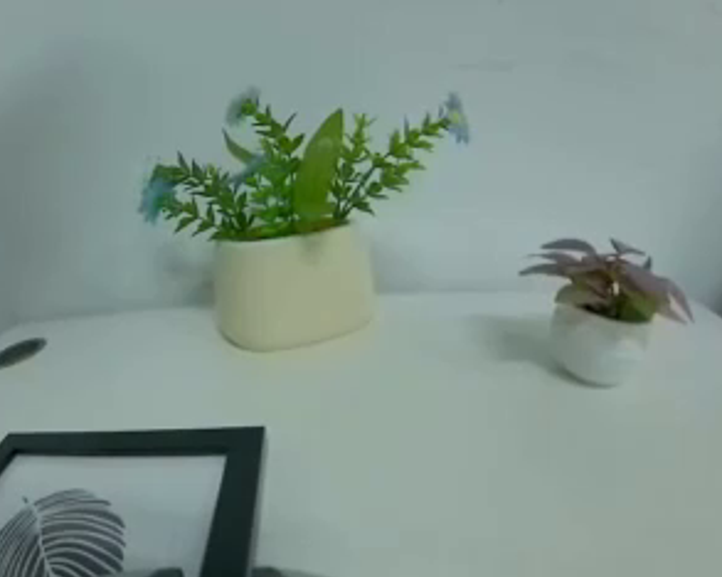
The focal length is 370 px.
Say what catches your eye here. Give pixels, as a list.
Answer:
- smaller white pot (604,339)

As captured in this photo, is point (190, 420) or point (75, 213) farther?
point (75, 213)

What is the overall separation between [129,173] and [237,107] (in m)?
0.157

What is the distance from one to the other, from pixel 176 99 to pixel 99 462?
32.9 centimetres

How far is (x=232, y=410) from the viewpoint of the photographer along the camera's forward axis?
0.193 metres

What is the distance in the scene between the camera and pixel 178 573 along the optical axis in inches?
2.95

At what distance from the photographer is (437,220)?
14.77 inches

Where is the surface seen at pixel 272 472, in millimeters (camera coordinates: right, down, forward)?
(-36, 82, 151)

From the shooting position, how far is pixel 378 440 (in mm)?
177

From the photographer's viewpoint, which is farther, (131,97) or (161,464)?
(131,97)

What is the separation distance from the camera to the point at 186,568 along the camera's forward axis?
8.9 cm

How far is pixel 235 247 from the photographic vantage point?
252 mm

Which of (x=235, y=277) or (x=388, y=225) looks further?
(x=388, y=225)

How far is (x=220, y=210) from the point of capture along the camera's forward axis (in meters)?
0.270

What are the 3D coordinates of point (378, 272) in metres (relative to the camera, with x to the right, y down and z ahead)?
(0.017, -0.015, 0.383)

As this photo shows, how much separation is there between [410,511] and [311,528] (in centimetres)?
4.1

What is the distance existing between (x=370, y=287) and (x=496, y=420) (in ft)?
0.474

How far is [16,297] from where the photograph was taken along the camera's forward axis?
13.64 inches
